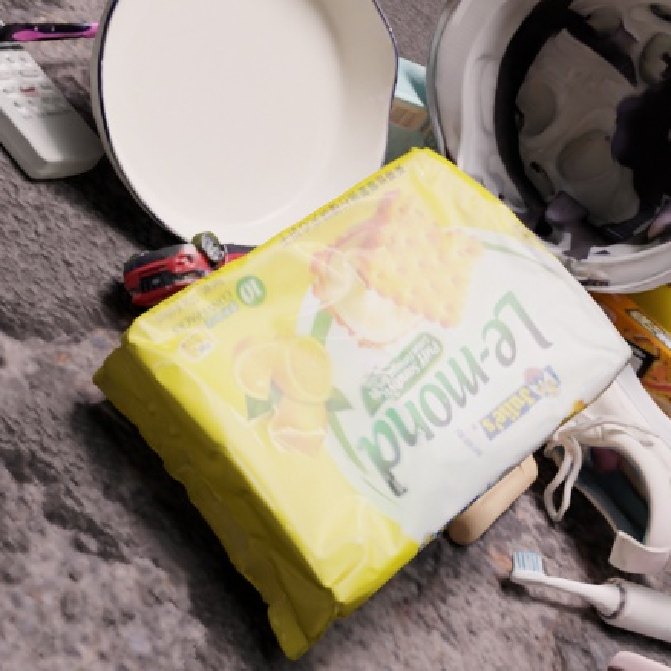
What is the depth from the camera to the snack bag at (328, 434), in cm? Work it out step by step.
Opposite edges: (202, 519), (539, 238)
Actual size parallel to the image plane ~ 21.0 cm
Size in pixels = sqrt((539 - 202)**2 + (519 - 238)**2) = 439 px
Focal length ~ 1410 px
Depth = focal length * actual size / size in pixels = 1410 * 21.0 / 439 = 67.4 cm
